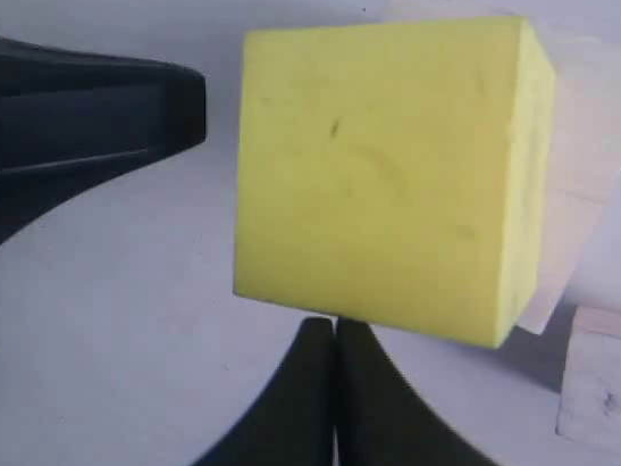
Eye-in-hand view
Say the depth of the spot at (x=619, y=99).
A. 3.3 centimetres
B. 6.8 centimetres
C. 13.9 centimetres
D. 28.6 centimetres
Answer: C
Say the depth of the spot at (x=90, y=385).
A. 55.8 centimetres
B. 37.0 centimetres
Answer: B
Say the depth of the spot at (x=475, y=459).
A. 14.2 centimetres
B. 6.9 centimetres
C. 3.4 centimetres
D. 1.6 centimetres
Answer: B
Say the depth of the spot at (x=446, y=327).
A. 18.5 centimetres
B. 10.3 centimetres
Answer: B
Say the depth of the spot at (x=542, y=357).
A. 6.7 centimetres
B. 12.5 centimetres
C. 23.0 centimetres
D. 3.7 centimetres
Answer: C
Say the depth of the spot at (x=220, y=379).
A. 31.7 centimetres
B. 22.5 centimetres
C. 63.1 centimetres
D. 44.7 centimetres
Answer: A
